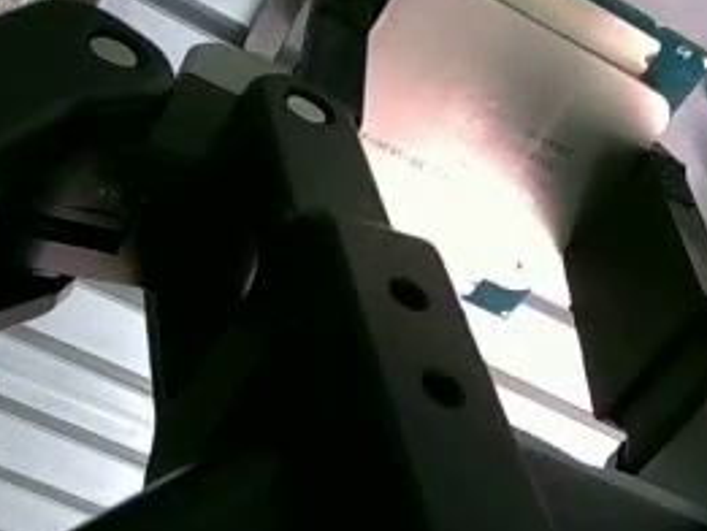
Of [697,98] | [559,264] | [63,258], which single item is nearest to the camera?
[63,258]

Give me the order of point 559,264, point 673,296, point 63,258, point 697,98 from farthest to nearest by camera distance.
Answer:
point 697,98 → point 559,264 → point 673,296 → point 63,258

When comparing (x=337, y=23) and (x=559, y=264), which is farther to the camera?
(x=559, y=264)

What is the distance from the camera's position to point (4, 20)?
105 mm

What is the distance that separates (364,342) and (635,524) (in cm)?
2.7

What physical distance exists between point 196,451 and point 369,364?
0.025 m

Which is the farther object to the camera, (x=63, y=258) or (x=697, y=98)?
(x=697, y=98)

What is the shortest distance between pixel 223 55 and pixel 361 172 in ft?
0.096

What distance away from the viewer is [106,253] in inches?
4.35

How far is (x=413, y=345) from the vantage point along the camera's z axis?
0.082 metres

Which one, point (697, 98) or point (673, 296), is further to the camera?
point (697, 98)

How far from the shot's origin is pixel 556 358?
429mm

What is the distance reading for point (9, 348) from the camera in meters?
0.434

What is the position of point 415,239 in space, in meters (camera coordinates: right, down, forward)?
(0.006, -0.002, 0.095)

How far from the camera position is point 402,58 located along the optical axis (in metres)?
0.141

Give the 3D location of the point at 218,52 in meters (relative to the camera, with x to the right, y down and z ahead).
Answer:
(-0.016, -0.025, 0.126)

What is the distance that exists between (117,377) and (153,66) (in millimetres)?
345

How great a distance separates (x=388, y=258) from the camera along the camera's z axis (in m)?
0.091

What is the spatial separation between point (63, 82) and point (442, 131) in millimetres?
59

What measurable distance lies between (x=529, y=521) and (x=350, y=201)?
3.9cm

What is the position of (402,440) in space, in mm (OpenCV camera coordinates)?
(3, 12, 73)

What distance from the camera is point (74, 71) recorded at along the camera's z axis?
10.4cm

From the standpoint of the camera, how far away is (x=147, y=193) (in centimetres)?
10.9
